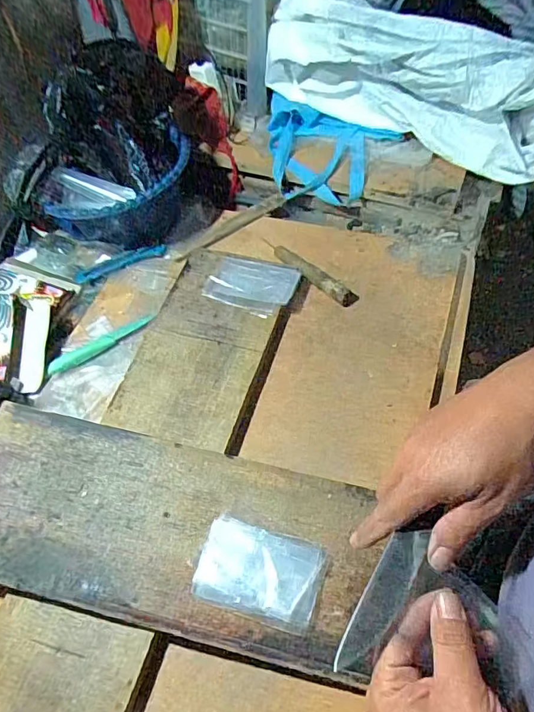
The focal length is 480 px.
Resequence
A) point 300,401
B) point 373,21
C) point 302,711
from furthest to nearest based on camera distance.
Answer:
1. point 373,21
2. point 300,401
3. point 302,711

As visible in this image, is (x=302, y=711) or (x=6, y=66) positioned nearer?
(x=302, y=711)

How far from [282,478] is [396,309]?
30.9cm

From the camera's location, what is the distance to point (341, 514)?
0.476 meters

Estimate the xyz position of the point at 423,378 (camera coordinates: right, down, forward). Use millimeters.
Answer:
(199, 30, 597)

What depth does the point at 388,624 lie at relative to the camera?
0.280 metres

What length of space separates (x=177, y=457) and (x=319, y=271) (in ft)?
1.121

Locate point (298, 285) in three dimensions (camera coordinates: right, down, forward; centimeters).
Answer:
(4.5, -9.7, 68.5)

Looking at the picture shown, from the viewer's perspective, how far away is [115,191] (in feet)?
2.550

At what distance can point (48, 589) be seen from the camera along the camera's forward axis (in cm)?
44.4

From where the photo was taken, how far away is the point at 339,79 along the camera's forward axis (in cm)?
79.4

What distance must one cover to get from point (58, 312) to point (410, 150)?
616 mm

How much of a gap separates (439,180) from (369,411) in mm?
435

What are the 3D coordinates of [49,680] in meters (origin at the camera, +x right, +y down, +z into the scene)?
(-0.202, 0.302, 0.422)

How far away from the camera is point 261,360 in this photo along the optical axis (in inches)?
24.04

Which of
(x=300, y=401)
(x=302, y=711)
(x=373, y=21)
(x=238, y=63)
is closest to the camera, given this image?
(x=302, y=711)

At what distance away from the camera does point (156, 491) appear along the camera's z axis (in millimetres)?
494

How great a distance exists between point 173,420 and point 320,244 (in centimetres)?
36.2

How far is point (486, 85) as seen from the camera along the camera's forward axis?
732mm

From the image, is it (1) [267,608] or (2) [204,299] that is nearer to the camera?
(1) [267,608]

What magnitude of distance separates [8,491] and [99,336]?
25.1cm

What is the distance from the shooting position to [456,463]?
29.5cm

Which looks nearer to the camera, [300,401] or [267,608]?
[267,608]
